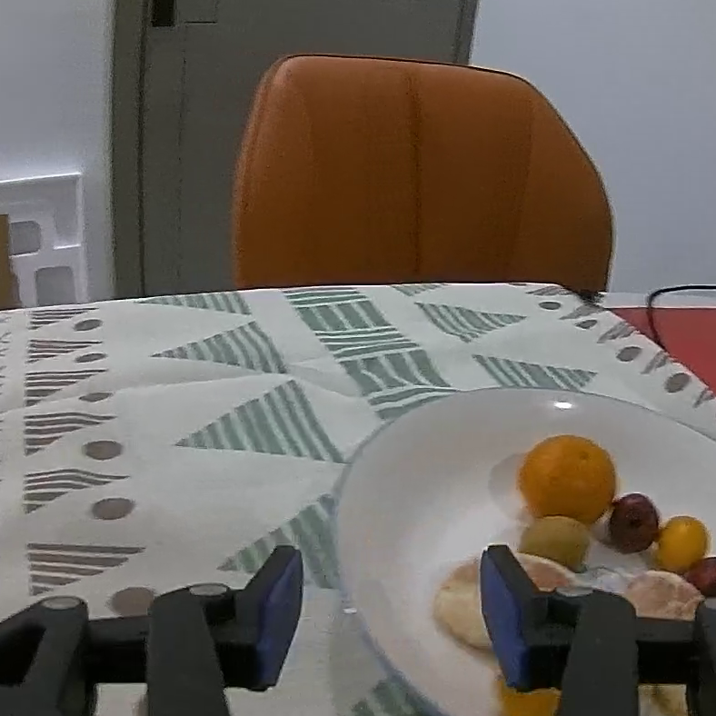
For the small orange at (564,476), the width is 0.043 m.
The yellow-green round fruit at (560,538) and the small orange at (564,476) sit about 0.028 m from each other.
